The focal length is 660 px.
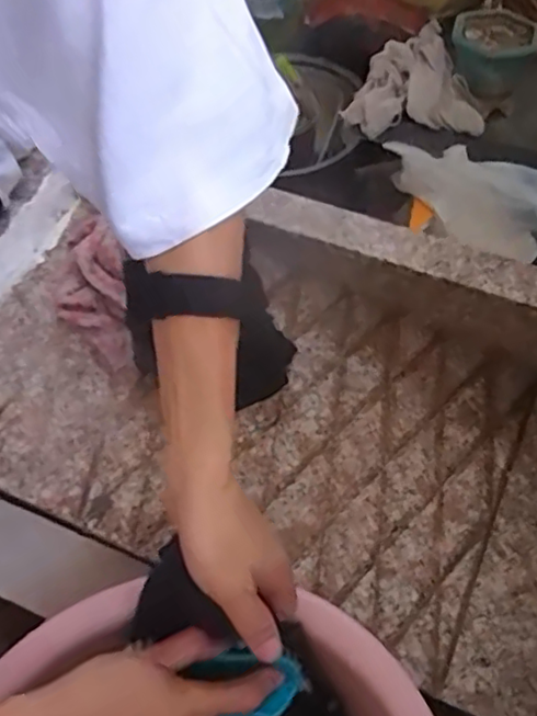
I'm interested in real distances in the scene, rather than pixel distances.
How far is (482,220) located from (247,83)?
35.9 cm

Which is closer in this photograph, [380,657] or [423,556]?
[380,657]

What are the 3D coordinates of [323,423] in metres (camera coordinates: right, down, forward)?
(0.048, 0.056, 0.553)

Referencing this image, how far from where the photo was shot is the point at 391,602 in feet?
1.598

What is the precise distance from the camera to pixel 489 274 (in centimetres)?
50.4

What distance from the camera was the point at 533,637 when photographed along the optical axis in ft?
1.556

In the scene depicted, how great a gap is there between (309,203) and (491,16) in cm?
31.7

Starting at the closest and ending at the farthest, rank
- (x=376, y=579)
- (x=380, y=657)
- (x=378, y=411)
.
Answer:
(x=380, y=657), (x=376, y=579), (x=378, y=411)

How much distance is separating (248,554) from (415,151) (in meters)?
0.469

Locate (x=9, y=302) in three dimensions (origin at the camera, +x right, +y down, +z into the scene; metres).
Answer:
(-0.216, -0.046, 0.598)

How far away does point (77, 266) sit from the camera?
0.585 metres

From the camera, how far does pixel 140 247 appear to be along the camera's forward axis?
1.246 ft

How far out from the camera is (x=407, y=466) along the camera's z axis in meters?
0.537

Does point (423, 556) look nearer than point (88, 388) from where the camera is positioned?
Yes

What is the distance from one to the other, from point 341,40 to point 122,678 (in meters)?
0.738

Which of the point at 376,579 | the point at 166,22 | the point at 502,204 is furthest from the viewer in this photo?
the point at 502,204

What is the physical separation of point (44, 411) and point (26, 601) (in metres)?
0.179

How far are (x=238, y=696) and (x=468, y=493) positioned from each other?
0.772ft

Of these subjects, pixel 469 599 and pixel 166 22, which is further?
pixel 469 599

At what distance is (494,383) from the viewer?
1.858 ft

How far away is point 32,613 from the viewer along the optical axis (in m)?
0.593

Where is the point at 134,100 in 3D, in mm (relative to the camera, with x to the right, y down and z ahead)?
(-60, -118, 322)

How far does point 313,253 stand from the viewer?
621 millimetres
